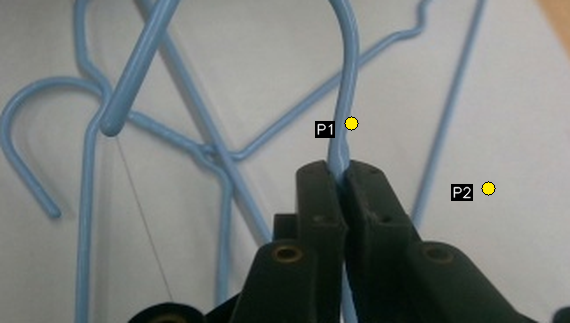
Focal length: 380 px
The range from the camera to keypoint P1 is 211 mm.
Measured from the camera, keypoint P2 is 217 mm away.
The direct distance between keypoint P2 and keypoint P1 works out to 90 mm.
